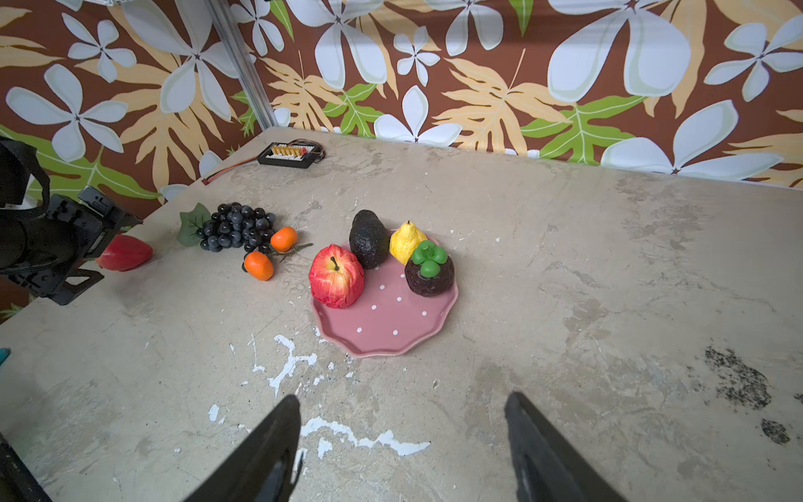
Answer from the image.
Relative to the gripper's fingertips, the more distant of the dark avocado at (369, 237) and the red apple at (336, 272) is the dark avocado.
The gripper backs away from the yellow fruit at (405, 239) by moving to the left.
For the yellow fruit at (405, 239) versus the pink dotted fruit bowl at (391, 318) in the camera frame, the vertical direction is up.
